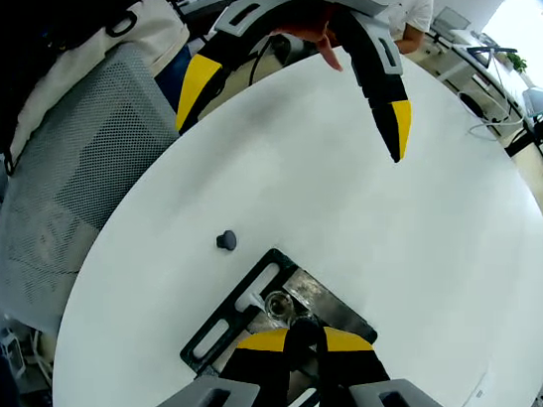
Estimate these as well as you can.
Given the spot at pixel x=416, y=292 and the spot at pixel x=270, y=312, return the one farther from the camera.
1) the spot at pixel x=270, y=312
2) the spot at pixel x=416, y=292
2
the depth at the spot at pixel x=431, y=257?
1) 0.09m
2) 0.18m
2
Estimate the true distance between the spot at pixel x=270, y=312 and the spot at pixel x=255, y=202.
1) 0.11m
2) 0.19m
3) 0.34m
1
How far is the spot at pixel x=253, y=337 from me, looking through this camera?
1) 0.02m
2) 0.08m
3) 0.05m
2
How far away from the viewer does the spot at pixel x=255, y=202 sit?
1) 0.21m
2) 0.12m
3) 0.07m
1
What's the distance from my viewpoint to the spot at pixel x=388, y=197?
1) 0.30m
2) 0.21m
2
